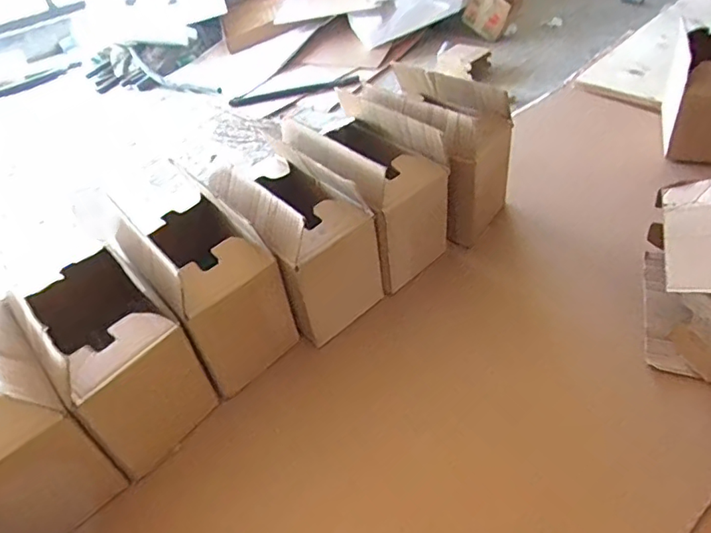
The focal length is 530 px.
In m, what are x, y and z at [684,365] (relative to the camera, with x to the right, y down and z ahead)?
(0.404, 0.122, 0.637)

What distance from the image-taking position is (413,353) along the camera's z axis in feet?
2.564

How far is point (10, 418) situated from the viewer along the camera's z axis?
517 mm

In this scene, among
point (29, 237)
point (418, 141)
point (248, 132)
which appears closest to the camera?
point (418, 141)

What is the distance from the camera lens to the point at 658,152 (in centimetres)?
112.6

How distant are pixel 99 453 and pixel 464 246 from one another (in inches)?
22.61

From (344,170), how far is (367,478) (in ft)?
1.414

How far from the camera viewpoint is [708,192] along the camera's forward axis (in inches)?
27.67

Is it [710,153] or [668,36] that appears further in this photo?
[668,36]

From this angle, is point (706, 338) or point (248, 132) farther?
point (248, 132)

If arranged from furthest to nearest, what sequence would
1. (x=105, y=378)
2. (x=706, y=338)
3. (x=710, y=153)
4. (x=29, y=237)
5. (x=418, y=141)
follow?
(x=29, y=237), (x=710, y=153), (x=418, y=141), (x=706, y=338), (x=105, y=378)

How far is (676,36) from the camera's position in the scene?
1203 millimetres

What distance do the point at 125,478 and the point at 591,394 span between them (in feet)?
1.975

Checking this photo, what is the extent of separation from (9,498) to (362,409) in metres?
0.425

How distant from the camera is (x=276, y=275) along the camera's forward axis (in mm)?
658

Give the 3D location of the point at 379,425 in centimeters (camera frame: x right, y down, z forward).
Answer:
(3.6, 23.1, 76.9)

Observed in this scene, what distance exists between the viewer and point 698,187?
0.704 metres

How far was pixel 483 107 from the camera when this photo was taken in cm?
82.2

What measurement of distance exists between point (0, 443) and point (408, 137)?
602 mm

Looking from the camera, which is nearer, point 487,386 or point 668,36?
point 487,386

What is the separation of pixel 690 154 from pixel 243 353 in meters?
0.830

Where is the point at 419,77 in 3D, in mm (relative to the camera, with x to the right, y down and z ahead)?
(107, -315, 880)

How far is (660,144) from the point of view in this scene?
3.621 ft
